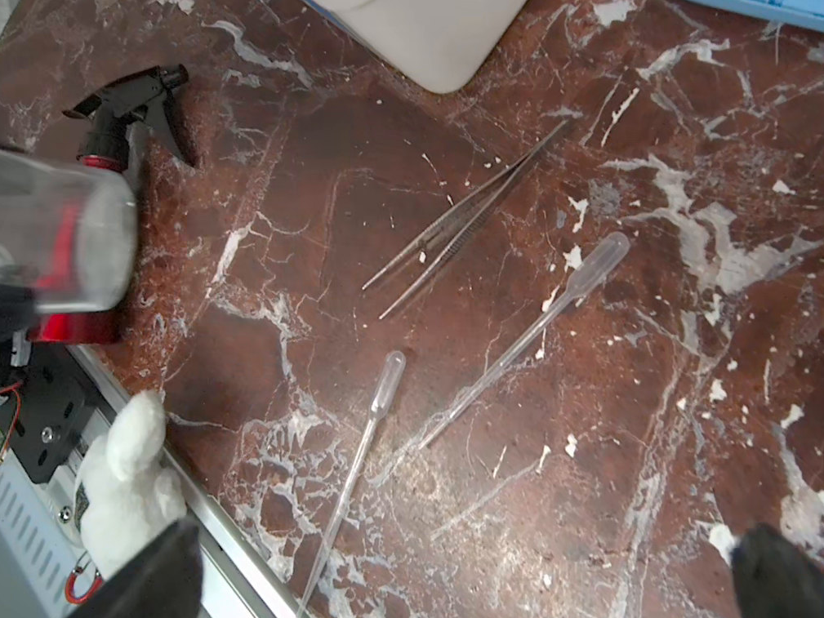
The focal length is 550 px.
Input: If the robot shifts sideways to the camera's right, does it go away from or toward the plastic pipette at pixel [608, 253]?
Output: toward
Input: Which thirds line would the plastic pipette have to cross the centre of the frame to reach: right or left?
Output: left
